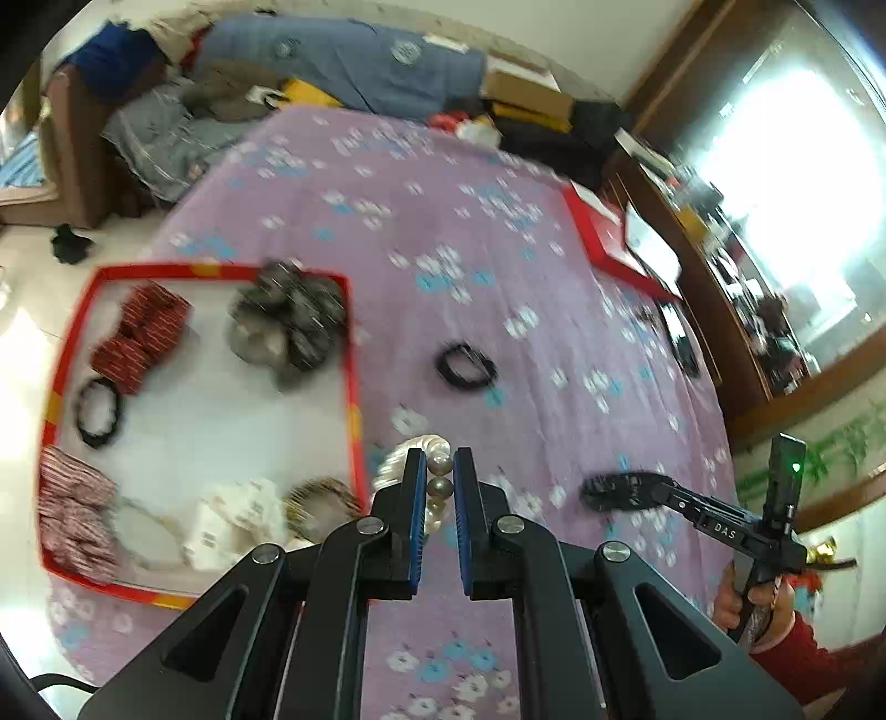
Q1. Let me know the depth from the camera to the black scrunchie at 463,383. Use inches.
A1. 12.1in

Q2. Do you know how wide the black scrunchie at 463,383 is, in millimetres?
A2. 56mm

